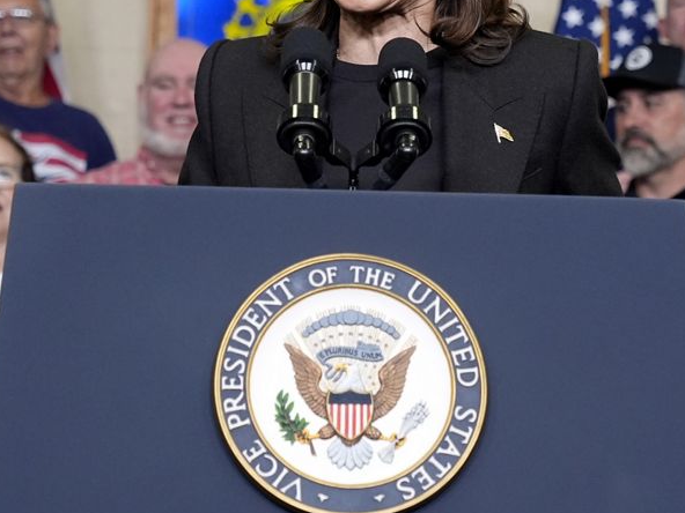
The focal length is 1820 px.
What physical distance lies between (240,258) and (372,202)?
13 cm

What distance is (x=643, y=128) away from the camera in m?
4.80

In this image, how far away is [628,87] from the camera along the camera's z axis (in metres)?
4.85

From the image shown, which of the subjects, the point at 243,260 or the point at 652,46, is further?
the point at 652,46

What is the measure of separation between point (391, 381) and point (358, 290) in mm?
84

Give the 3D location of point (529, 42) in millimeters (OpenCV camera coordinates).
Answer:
(222, -255, 2167)

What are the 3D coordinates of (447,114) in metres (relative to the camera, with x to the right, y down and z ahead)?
(0.12, -0.16, 2.10)

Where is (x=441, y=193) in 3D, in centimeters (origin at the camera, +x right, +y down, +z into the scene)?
(9, -6, 160)

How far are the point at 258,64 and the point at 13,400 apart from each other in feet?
2.40

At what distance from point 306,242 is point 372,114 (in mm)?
586

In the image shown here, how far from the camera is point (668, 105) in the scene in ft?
15.7

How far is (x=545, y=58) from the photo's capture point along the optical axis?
215cm

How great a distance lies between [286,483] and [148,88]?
12.7 ft

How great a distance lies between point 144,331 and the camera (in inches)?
61.8

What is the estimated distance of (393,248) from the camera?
1.58 metres

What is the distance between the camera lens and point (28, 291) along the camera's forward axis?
5.18 feet

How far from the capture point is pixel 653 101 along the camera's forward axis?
4799 millimetres

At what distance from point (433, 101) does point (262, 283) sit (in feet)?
2.13

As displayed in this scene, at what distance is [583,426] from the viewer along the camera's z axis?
156 cm

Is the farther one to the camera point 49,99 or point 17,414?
point 49,99

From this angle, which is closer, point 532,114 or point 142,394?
point 142,394

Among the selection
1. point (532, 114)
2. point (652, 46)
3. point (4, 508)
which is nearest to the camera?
point (4, 508)

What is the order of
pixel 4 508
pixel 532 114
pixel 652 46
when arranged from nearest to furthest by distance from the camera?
pixel 4 508 < pixel 532 114 < pixel 652 46
